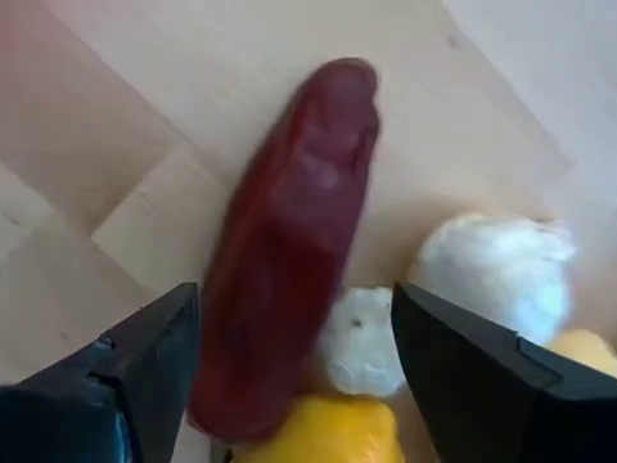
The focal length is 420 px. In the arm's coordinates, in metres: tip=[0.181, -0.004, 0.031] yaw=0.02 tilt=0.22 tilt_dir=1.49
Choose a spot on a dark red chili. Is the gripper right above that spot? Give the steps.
Dark red chili: at (291, 283)
Spot straight below the gripper: (300, 288)
Offset right in the image ≈ -0.003 m
Offset up in the image ≈ 0.001 m
Image right, in the arm's axes = (cos(yaw), sin(yaw)) = (cos(0.02), sin(0.02)) = (1.000, 0.020)
Image up, in the arm's axes = (-sin(yaw), cos(yaw)) = (-0.020, 1.000)
Move = offset right × image right + offset up × image up = -0.003 × (1.000, 0.020) + 0.001 × (-0.020, 1.000) = (-0.003, 0.001) m
Goal = tip + move = (0.181, -0.004) + (-0.003, 0.001) = (0.178, -0.003) m
Distance to move = √((-0.003)² + 0.001²) = 0.003 m
Lined up (within 0.02 m)? 0.003 < 0.02, so yes
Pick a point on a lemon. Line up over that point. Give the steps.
Lemon: at (318, 441)
Spot straight below the gripper: (300, 288)
Offset right in the image ≈ 0.005 m
Offset up in the image ≈ -0.044 m
Image right, in the arm's axes = (cos(yaw), sin(yaw)) = (cos(0.02), sin(0.02)) = (1.000, 0.020)
Image up, in the arm's axes = (-sin(yaw), cos(yaw)) = (-0.020, 1.000)
Move = offset right × image right + offset up × image up = 0.005 × (1.000, 0.020) + (-0.044) × (-0.020, 1.000) = (0.006, -0.044) m
Goal = tip + move = (0.181, -0.004) + (0.006, -0.044) = (0.187, -0.048) m
Distance to move = √(0.006² + (-0.044)²) = 0.044 m
Lined up to begin with (within 0.02 m)? 0.044 ≥ 0.02, so no
